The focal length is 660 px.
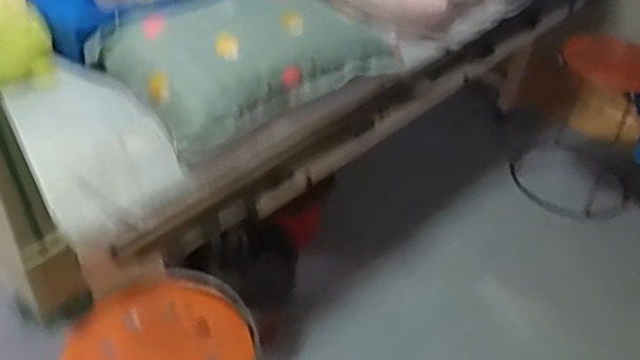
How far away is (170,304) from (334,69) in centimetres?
57.8

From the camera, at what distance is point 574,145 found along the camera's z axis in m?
2.448

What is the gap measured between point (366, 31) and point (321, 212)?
498 mm

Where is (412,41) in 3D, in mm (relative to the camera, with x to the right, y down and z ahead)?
(226, -338, 1618)

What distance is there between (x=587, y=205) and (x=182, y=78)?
1562mm

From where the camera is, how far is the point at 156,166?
1092 mm

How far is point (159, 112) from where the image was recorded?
114.9cm

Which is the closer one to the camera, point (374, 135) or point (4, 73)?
point (4, 73)

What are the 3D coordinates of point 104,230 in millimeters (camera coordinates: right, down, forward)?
(-341, 80, 1030)

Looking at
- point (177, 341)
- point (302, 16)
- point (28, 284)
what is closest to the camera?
point (28, 284)

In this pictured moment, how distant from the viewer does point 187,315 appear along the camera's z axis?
1.063m

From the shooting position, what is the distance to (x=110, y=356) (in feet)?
3.253

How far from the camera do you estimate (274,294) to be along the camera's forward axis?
153.8cm

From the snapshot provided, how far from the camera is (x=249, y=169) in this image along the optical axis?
123.0 centimetres

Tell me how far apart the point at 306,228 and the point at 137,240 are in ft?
2.163

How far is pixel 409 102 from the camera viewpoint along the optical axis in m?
1.681

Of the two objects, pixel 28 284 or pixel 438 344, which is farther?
pixel 438 344

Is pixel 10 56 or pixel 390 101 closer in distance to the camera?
pixel 10 56

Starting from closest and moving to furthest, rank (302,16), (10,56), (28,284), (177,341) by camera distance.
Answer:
(28,284)
(177,341)
(10,56)
(302,16)

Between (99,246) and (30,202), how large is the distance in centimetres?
18.1

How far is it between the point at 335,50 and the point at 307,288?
0.605 metres

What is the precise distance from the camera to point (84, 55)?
123.1 cm

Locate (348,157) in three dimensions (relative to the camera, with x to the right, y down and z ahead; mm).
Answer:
(66, -52, 1551)
